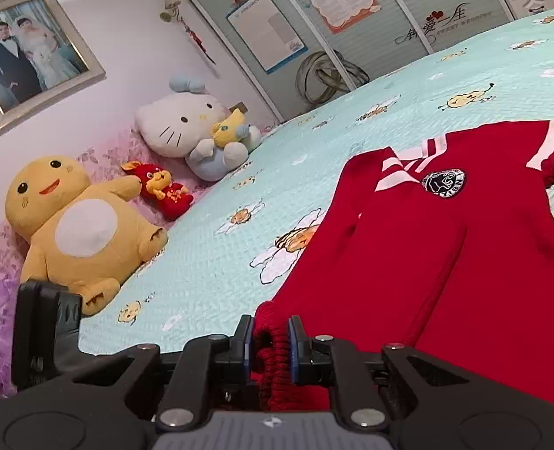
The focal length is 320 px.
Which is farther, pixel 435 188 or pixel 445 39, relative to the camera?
pixel 445 39

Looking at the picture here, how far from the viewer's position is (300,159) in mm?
900

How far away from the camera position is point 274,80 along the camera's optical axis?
2.516 metres

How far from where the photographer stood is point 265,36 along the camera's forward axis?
7.552ft

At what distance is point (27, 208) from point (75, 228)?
0.218 m

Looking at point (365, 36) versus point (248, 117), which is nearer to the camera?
point (365, 36)

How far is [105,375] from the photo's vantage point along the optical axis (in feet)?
0.241

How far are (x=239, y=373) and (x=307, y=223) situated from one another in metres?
0.424

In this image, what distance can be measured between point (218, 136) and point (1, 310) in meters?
1.193

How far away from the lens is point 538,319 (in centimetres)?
14.5

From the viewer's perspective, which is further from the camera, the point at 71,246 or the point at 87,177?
the point at 87,177

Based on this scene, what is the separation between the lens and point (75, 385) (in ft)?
0.199

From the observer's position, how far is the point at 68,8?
1407 millimetres

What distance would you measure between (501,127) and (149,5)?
8.406ft

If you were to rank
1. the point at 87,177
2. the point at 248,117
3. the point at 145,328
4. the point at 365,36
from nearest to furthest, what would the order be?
the point at 145,328, the point at 87,177, the point at 365,36, the point at 248,117

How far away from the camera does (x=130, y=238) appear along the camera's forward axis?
3.315 feet

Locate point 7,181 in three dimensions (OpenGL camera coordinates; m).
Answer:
(-1.213, 0.226, -1.082)

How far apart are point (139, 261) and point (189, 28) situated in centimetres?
208.4

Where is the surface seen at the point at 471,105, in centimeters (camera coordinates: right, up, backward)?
(36.9, 23.7, -51.1)

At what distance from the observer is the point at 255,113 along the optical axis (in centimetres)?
253.3

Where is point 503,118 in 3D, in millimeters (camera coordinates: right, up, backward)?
(351, 174, -395)

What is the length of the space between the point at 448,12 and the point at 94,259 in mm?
2448

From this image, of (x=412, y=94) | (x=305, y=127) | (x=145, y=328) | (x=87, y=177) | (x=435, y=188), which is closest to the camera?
(x=435, y=188)
